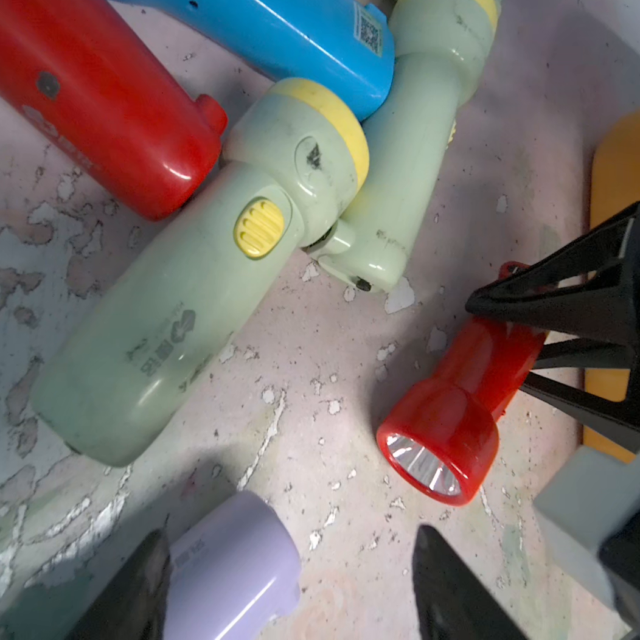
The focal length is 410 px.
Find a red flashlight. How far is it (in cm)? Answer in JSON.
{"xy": [440, 431], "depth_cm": 17.2}
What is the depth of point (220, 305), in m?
0.114
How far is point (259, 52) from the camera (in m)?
0.139
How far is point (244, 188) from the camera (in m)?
0.121
